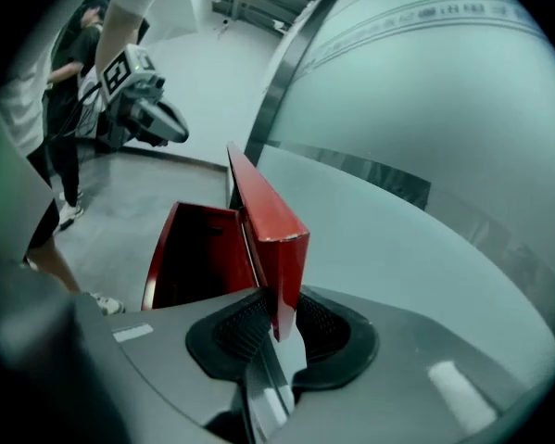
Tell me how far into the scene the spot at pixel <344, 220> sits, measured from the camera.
0.275 meters
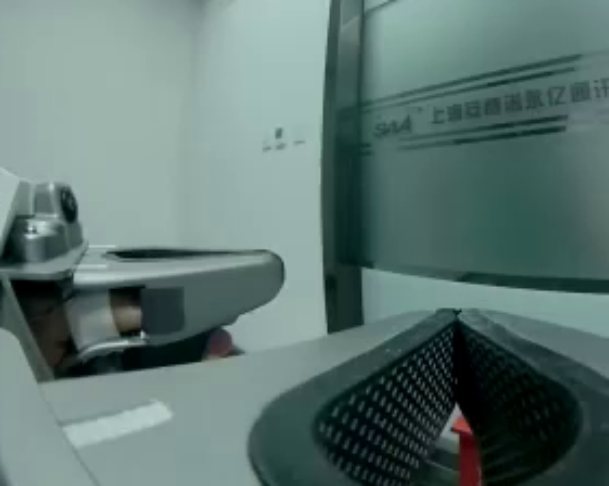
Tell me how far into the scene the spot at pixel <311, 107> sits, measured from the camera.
1.400 meters
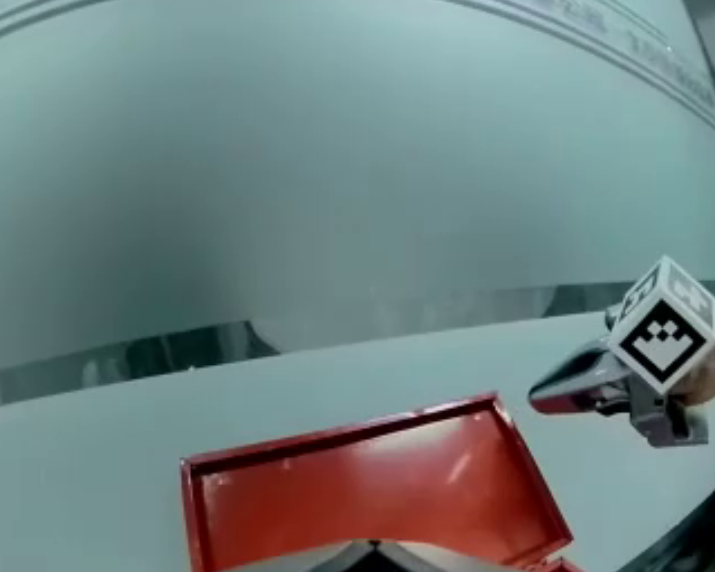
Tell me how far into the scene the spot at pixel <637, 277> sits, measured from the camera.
0.487 meters
